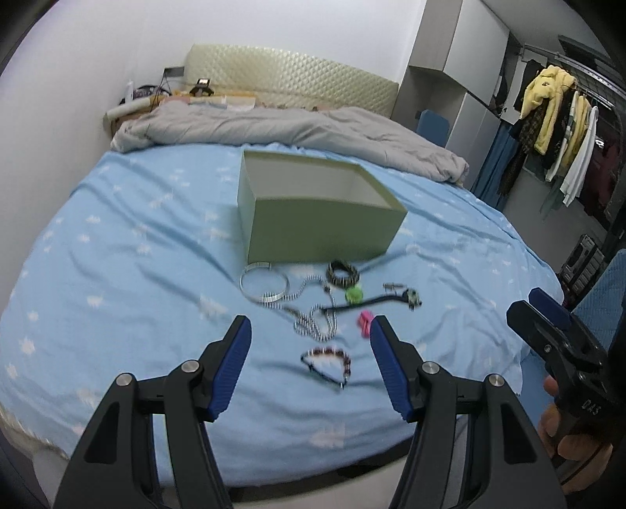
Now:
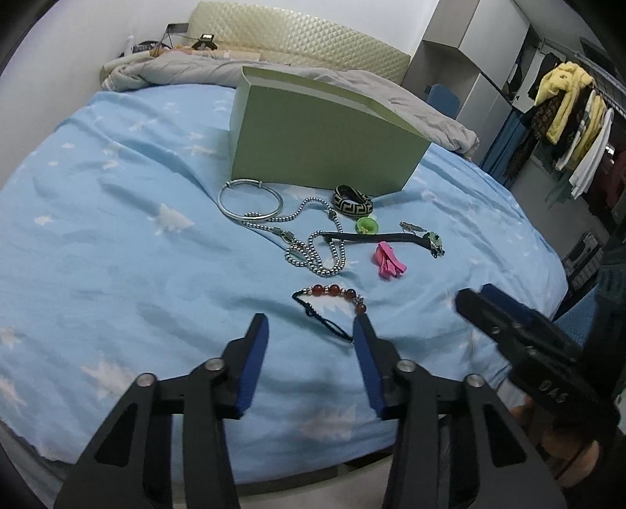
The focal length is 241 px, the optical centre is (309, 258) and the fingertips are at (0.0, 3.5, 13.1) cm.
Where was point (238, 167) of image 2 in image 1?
[252, 253]
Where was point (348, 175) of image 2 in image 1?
[339, 248]
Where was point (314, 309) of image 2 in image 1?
[315, 366]
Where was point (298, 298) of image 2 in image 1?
[304, 360]
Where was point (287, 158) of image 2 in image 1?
[289, 246]
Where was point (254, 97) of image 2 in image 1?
[261, 205]
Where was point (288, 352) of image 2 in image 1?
[298, 393]
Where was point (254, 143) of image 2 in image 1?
[263, 239]
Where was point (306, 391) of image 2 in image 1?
[312, 416]
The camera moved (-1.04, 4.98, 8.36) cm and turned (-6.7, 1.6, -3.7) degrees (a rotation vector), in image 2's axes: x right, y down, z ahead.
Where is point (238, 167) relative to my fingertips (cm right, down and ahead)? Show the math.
Same point in image 1: (252, 253)
Lens distortion: too large to triangulate
Depth by eye ≈ 23.0 cm
Right of the camera ≈ -7.4 cm
Down from the camera ≈ -9.4 cm
Offset = (right, down, depth) − fingertips = (-7.4, -9.4, 23.0) − (0.0, 3.5, 13.1) = (-7.4, -12.9, 9.9) cm
Between the fingers? no
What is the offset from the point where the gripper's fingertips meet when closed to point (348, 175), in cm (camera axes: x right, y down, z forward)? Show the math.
Same point in image 1: (339, 248)
Lens distortion: too large to triangulate
Depth by eye ≈ 27.9 cm
Right of the camera ≈ 4.7 cm
Down from the camera ≈ -10.1 cm
Offset = (right, down, depth) − fingertips = (4.7, -10.1, 27.9) − (0.0, 3.5, 13.1) = (4.7, -13.6, 14.8) cm
Between the fingers? no
